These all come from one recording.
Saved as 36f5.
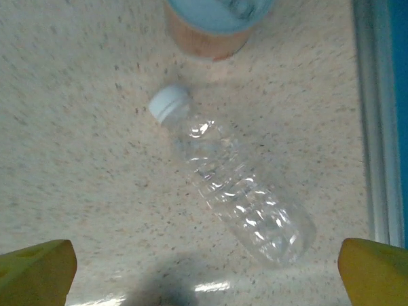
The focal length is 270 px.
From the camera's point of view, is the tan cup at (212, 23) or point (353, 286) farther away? The tan cup at (212, 23)
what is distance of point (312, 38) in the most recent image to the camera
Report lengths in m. 0.234 m
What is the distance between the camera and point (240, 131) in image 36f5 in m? 0.234 m
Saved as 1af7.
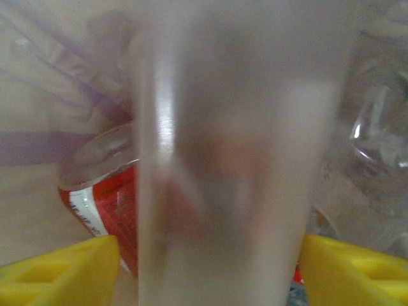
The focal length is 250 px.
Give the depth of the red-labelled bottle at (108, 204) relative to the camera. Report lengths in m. 0.115 m
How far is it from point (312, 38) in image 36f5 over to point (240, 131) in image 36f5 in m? 0.104 m
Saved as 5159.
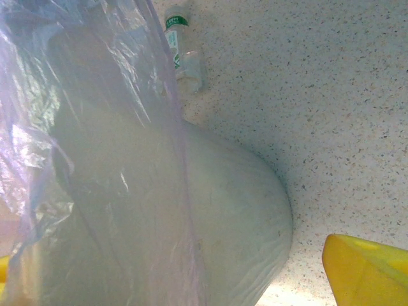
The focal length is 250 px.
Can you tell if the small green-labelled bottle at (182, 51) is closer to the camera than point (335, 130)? No
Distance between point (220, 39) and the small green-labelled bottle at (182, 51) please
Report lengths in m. 0.074 m
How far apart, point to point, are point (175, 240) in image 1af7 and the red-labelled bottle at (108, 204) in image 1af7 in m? 0.041 m
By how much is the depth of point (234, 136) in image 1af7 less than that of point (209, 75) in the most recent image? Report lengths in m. 0.320 m
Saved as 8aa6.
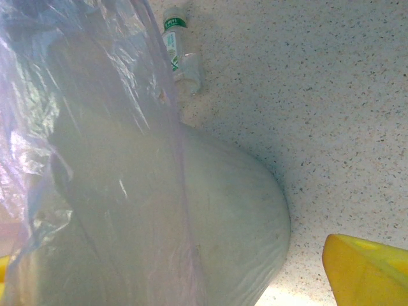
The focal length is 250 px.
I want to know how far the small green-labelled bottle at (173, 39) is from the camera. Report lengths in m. 0.378 m
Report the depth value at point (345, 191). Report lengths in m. 0.283 m
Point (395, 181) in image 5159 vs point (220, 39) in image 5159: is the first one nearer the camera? Yes
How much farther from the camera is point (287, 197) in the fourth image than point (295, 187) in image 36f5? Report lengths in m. 0.077 m
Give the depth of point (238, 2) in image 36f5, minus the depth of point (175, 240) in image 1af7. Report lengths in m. 0.074 m
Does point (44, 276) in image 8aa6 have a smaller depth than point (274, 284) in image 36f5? Yes
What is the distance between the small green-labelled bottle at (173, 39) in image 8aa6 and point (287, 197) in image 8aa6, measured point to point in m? 0.284 m
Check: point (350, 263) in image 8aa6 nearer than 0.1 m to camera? Yes
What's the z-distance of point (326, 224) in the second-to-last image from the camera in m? 0.290 m
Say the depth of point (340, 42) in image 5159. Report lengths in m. 0.305 m
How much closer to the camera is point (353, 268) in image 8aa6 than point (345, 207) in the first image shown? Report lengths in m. 0.170 m
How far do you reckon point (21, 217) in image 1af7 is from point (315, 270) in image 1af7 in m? 0.141 m
